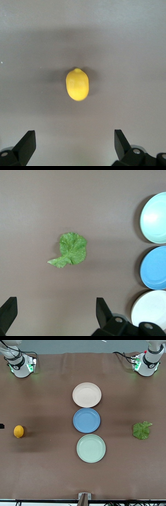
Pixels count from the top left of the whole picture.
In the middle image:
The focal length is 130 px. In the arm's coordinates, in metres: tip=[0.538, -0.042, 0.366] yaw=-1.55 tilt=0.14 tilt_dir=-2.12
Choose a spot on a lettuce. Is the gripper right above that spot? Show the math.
Lettuce: at (73, 249)
Spot straight below the gripper: (51, 255)
Offset right in the picture ≈ 0.084 m
Offset up in the picture ≈ 0.024 m
Picture right, in the arm's axes = (cos(yaw), sin(yaw)) = (cos(-1.55), sin(-1.55)) = (0.021, -1.000)
Picture up, in the arm's axes = (-sin(yaw), cos(yaw)) = (1.000, 0.021)
Move = offset right × picture right + offset up × picture up = 0.084 × (0.021, -1.000) + 0.024 × (1.000, 0.021) = (0.026, -0.083) m
New position = tip + move = (0.538, -0.042) + (0.026, -0.083) = (0.564, -0.125) m
Distance to move = √(0.026² + (-0.083)²) = 0.087 m
Lined up (within 0.02 m)? 0.087 ≥ 0.02, so no
